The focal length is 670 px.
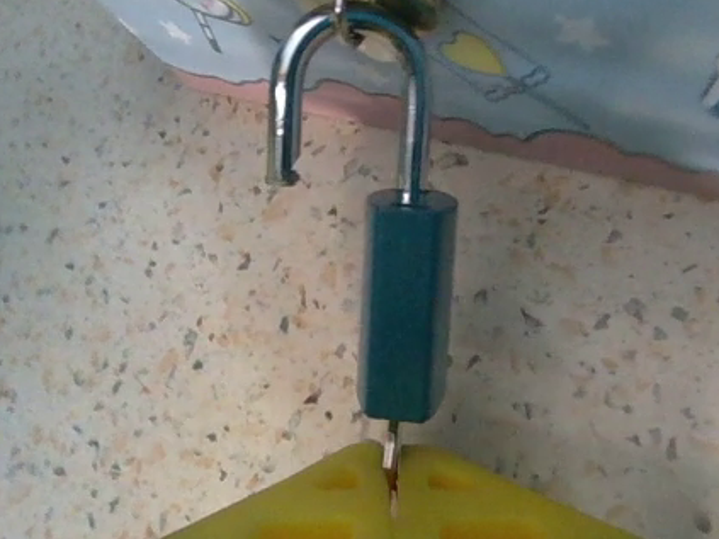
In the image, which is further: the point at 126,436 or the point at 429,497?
the point at 126,436

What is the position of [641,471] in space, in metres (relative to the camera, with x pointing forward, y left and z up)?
(0.087, -0.037, -0.027)

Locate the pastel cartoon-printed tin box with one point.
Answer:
(656, 9)

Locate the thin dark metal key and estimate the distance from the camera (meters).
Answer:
(390, 451), 0.086 meters

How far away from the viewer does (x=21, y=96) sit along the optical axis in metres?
0.19

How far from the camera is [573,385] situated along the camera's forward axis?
0.313ft

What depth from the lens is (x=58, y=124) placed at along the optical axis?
0.584ft

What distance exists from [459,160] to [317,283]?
34 mm

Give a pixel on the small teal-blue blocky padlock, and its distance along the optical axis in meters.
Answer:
(408, 305), 0.075 meters

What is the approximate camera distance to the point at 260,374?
0.12 metres

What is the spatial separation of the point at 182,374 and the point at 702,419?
88 mm

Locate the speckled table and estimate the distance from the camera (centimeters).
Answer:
(45, 332), 14.9 centimeters

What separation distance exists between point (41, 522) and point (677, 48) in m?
0.13

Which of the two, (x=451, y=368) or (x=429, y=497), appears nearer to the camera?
(x=429, y=497)

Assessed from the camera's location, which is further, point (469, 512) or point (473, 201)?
point (473, 201)

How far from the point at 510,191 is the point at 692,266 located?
1.23 inches

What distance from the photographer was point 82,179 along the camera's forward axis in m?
0.17

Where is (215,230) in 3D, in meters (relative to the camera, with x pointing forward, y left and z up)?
(0.138, 0.030, 0.008)

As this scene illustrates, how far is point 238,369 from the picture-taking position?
0.12m

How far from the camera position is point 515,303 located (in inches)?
4.09

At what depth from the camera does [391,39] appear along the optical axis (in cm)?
8.0
